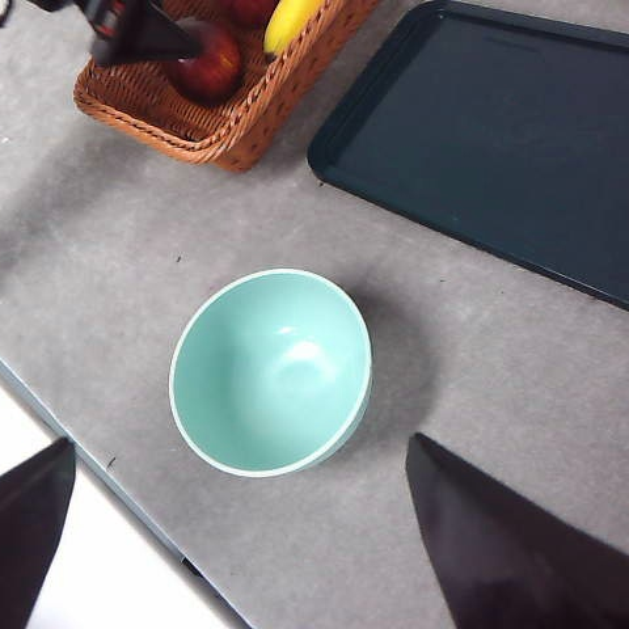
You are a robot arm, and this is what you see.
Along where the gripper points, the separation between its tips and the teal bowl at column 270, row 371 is 23.8 centimeters.
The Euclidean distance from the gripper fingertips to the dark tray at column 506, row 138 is 33.1 centimeters.
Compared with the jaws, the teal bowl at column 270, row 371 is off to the right.
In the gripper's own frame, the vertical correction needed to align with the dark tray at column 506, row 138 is 3.9 centimeters up.
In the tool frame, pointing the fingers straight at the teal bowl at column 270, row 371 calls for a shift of 1.9 centimeters right and 10.2 centimeters down.
